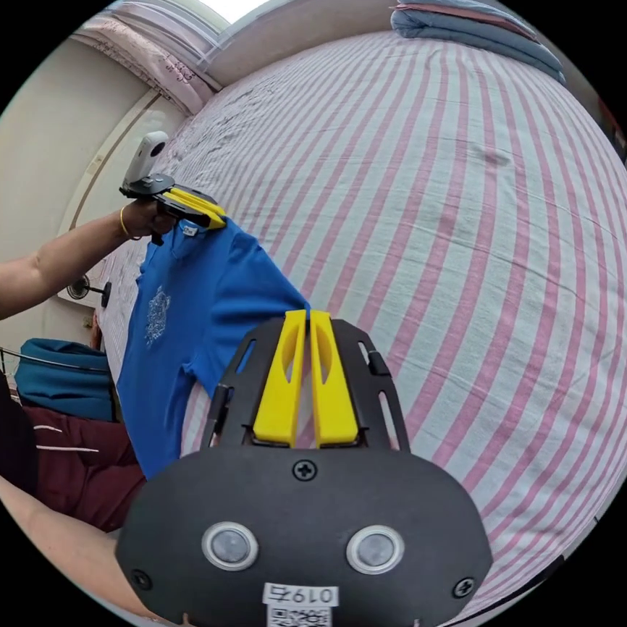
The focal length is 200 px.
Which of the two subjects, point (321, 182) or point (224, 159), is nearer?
point (321, 182)

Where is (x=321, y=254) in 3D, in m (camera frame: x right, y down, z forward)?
(0.010, -0.072, 0.241)

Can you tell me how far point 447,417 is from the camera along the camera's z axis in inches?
5.74

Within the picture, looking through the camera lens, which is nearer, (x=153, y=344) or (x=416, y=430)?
(x=416, y=430)

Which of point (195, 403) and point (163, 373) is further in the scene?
point (163, 373)

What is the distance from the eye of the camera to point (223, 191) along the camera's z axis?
397 millimetres

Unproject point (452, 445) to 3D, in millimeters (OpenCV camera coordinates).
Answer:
(129, 120, 136)

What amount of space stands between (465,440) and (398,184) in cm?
28.4

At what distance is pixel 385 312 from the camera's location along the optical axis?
0.634 ft

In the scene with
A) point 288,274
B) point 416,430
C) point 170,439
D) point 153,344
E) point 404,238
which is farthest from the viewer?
point 153,344

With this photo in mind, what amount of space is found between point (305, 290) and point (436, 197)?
0.19 meters

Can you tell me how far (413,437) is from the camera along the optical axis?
0.15 meters

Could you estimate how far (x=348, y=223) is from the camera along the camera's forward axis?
0.760 feet

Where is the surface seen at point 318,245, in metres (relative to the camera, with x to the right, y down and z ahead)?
(0.006, -0.085, 0.246)

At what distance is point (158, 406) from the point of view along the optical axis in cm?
36.6

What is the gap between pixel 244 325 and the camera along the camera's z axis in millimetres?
265

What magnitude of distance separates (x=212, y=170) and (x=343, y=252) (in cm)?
54.4

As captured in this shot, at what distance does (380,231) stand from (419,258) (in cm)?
5.5

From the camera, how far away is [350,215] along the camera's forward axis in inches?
9.14

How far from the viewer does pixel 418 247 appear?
7.40 inches

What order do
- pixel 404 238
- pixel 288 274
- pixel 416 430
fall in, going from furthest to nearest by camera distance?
pixel 288 274
pixel 404 238
pixel 416 430

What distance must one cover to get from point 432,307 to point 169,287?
53.3 centimetres

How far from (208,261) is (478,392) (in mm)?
438
